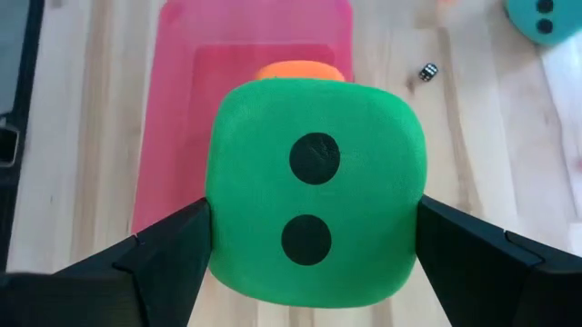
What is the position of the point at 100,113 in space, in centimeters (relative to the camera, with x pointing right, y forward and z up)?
(-21.9, 34.3, 5.7)

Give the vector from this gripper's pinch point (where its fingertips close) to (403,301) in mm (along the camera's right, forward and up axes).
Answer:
(101, 178, -117)

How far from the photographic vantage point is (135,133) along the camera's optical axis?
33.6cm

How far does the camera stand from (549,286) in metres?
0.05

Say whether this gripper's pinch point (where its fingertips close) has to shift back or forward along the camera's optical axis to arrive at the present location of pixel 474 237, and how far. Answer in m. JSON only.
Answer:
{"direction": "back", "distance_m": 0.037}

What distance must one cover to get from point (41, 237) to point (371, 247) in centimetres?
37.6

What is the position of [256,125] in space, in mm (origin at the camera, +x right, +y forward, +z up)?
(-11, 99, 12)

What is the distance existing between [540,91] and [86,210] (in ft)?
1.67

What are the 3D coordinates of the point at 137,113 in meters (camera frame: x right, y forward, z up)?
(-0.174, 0.340, 0.055)

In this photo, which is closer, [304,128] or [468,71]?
[304,128]

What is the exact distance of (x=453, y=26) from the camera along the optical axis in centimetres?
33.5

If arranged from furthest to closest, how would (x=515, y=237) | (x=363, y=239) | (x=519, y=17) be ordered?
(x=519, y=17), (x=363, y=239), (x=515, y=237)

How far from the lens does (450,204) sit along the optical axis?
0.30 metres

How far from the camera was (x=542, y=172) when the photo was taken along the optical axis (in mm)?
300

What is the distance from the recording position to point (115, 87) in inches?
13.70

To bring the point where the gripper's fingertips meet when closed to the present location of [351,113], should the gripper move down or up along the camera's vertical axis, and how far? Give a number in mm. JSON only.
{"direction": "up", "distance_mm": 35}

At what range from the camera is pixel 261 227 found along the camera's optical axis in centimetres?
9.9

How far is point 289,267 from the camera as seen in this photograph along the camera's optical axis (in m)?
0.10

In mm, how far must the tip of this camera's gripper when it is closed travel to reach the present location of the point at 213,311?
244

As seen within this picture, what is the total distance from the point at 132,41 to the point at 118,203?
0.642 ft

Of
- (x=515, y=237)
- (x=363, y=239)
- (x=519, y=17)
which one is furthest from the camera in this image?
(x=519, y=17)

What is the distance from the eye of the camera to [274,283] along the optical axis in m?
0.10

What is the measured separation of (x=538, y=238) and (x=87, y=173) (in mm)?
478

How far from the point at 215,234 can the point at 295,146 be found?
40 mm

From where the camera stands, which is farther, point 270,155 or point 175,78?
point 175,78

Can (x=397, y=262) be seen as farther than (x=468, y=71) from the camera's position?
No

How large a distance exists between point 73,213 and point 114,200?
0.158 ft
